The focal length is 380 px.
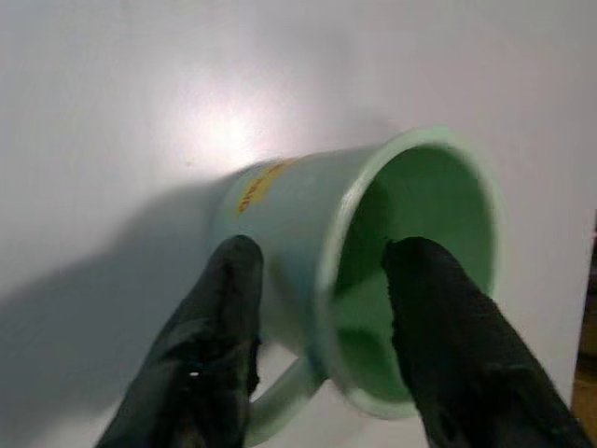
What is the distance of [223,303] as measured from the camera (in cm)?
7.2

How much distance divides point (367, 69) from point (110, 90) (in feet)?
0.389

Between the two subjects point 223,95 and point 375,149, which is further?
point 223,95

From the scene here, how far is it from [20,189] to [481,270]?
5.84 inches

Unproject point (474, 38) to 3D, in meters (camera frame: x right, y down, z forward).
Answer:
(0.109, -0.114, 0.234)

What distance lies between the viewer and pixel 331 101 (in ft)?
0.577

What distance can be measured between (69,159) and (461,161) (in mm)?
120

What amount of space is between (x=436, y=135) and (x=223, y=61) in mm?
86

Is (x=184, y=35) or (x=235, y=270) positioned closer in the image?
(x=235, y=270)

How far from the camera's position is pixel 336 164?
0.357 feet

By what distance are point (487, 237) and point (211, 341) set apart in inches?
3.96

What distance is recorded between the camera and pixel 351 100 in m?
0.182

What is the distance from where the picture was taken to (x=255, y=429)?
0.084 m

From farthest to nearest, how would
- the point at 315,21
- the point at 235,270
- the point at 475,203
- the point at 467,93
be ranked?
the point at 467,93 > the point at 315,21 > the point at 475,203 > the point at 235,270

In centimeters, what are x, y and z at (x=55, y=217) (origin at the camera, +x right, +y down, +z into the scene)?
(-7.5, -0.1, 11.7)

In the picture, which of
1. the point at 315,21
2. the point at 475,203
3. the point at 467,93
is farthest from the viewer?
the point at 467,93

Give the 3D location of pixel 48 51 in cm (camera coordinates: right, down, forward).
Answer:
(-7.4, -5.1, 11.2)

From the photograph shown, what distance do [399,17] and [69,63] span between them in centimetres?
15.7

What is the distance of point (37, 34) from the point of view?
0.111 metres

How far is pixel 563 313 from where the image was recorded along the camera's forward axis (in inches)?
14.22

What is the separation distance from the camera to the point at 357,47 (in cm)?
18.2

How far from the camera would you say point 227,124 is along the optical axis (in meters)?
0.147

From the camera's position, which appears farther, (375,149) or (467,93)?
(467,93)
